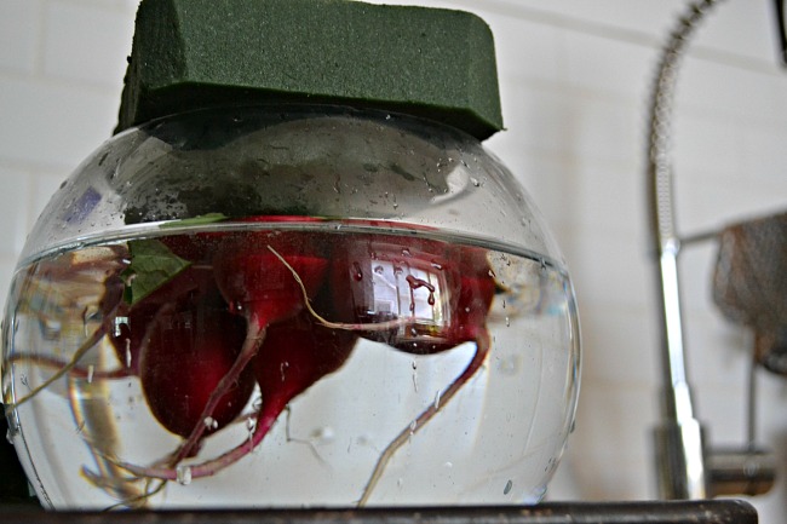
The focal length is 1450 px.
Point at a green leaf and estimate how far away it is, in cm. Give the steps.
Position in the image: (149, 269)
Edges: (124, 298), (168, 248)
Apparent size = √((168 - 124)² + (298 - 248)²) = 67 px
Physical size ≈ 3.6 cm
Depth = focal length × physical size / apparent size = 1450 × 3.6 / 67 = 77.9 cm
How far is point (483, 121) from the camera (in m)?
0.91
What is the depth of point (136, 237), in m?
0.80
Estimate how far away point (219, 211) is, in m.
0.79
